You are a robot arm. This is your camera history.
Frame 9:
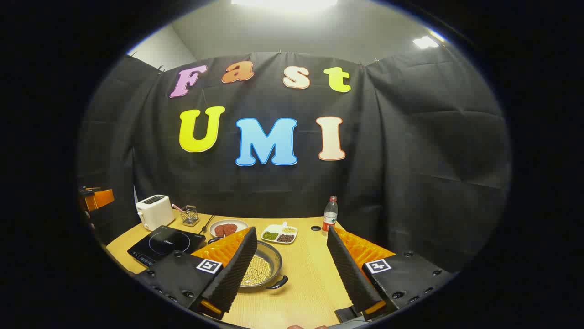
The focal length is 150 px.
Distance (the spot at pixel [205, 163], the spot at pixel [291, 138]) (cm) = 55
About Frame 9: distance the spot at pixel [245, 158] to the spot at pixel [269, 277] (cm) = 68
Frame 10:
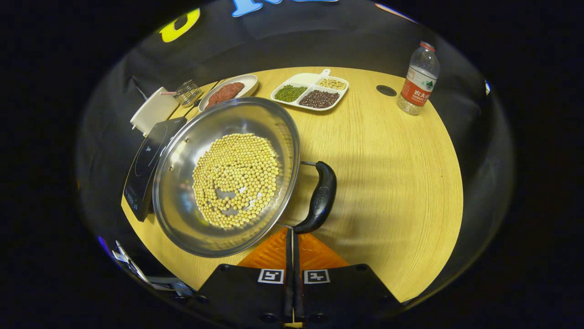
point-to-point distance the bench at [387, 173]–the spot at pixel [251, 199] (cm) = 20
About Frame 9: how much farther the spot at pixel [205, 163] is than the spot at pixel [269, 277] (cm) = 46
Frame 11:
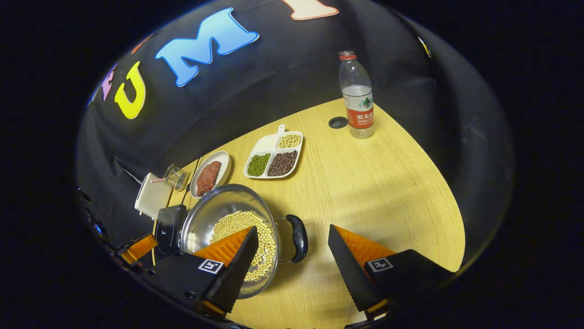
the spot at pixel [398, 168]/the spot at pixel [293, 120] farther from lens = spot at pixel [293, 120]
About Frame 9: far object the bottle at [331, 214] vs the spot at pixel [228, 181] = spot at pixel [228, 181]
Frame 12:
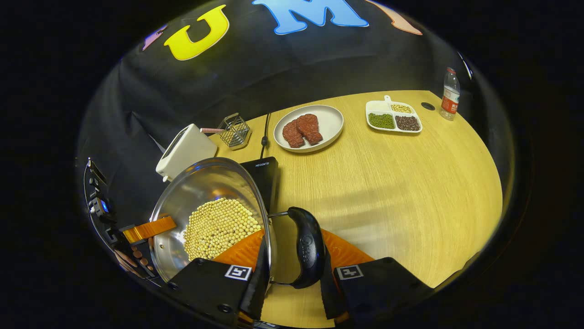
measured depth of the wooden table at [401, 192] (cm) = 22
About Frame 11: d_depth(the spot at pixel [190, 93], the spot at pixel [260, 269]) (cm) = 19
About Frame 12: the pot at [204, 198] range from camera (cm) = 22
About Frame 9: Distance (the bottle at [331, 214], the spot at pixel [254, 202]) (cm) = 46
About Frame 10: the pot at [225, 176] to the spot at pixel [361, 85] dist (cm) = 38
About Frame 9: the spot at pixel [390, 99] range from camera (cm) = 70
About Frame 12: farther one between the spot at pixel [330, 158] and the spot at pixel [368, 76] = spot at pixel [368, 76]
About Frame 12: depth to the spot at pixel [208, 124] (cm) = 59
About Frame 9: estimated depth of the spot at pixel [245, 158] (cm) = 80
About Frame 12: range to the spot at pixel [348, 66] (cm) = 38
